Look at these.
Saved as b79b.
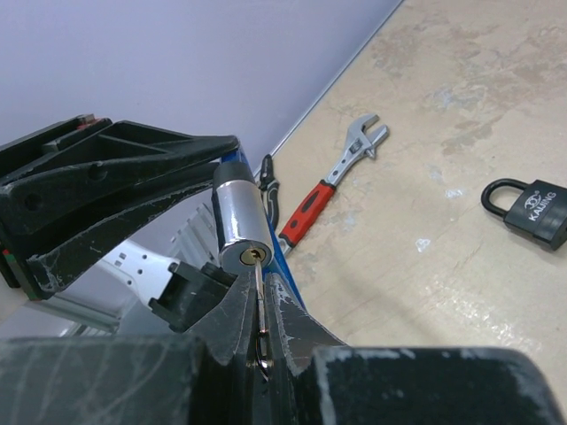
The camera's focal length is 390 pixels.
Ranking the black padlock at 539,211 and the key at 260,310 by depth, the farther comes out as the black padlock.
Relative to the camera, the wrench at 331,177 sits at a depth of 57.2 cm.
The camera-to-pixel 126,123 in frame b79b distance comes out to 23.2 cm.
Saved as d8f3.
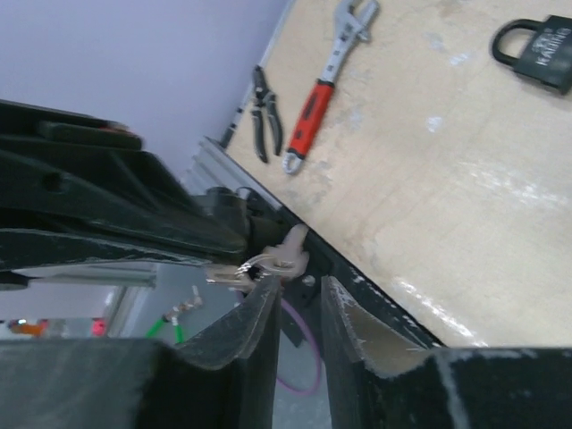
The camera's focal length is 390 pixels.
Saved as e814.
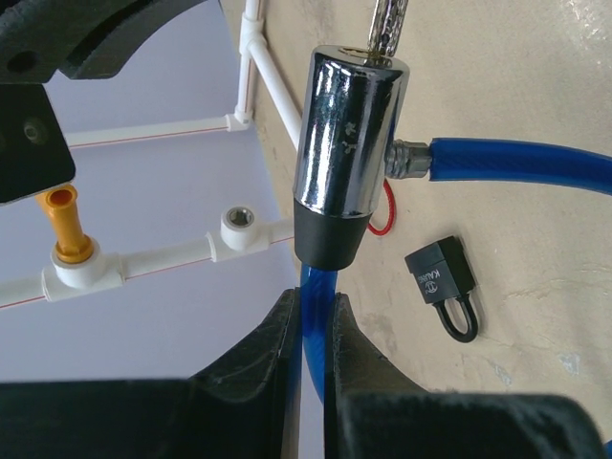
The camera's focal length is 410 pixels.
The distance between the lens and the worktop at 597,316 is 23.6 cm.
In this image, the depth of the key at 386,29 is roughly 10.1 cm.
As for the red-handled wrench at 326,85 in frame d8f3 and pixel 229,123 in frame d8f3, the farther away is pixel 229,123 in frame d8f3.
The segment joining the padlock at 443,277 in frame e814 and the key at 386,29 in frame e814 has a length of 26.5 cm.
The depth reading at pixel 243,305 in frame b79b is 10.2 cm.
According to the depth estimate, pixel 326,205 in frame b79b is 56.4 cm from the camera.
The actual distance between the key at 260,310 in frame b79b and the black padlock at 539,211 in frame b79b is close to 35.5 cm.
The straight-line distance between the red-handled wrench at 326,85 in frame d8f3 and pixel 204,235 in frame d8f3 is 39.2 cm.
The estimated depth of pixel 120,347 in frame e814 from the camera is 68.0 cm.
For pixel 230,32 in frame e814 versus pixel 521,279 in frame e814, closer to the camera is pixel 521,279 in frame e814.
